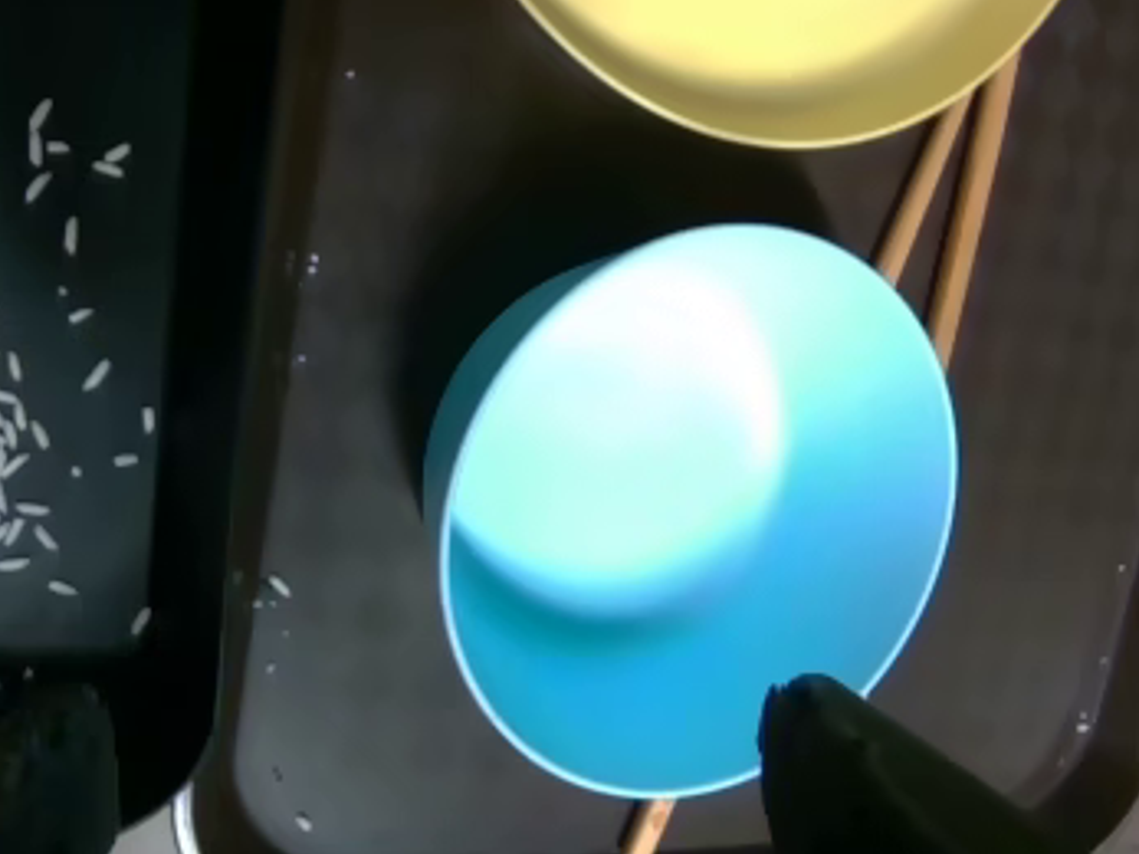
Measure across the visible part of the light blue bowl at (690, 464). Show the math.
Physical span ≈ 11.5 cm
Opposite edges: (444, 562), (953, 460)
Span in the image = √((953 − 444)² + (562 − 460)²) = 519 px
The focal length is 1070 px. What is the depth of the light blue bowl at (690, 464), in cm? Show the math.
Distance from the camera = focal length × physical span / span in the image = 1070 × 11.5 / 519 = 23.7 cm
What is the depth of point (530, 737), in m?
0.215
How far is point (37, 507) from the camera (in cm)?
21.6
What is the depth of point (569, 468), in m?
0.252
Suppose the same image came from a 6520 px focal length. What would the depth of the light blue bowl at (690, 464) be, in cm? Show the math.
Distance from the camera = focal length × physical span / span in the image = 6520 × 11.5 / 519 = 144.5 cm
